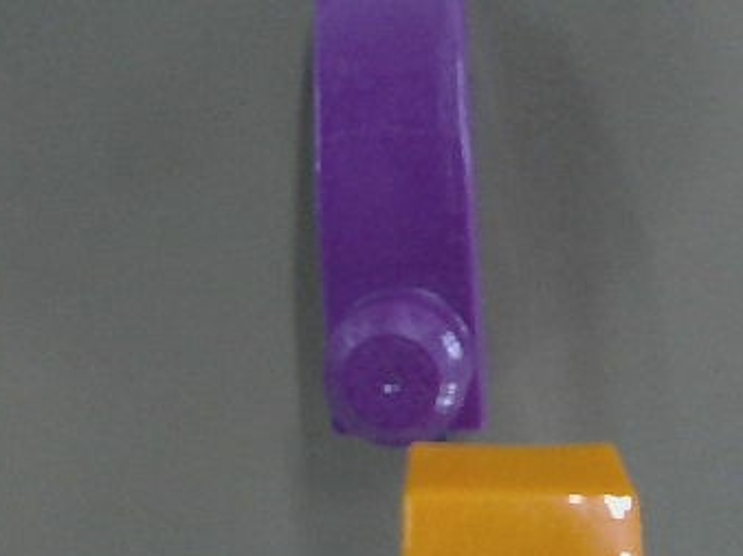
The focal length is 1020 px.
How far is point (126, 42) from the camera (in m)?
0.24
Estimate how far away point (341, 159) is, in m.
0.20
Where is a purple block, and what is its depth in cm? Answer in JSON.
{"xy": [396, 214], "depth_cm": 19.8}
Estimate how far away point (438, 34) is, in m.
0.20
